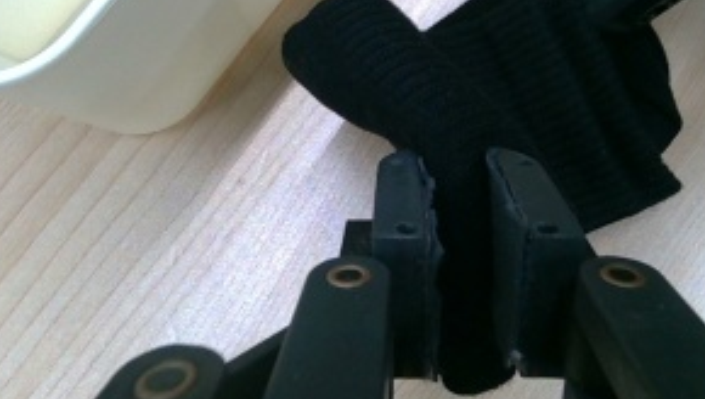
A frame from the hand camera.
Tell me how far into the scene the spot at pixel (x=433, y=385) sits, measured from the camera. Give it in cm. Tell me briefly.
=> About 17.5 cm.
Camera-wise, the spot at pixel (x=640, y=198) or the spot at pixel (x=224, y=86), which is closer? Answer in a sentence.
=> The closer one is the spot at pixel (x=640, y=198).
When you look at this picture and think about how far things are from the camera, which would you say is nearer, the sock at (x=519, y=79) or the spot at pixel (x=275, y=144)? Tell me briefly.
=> The sock at (x=519, y=79), it seems.
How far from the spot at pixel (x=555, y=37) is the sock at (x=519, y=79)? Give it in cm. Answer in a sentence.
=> I'd say 1.9 cm.
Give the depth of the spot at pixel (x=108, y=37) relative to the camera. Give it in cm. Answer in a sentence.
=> Its depth is about 12.3 cm.
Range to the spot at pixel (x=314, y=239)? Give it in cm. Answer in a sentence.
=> I'd say 18.4 cm.
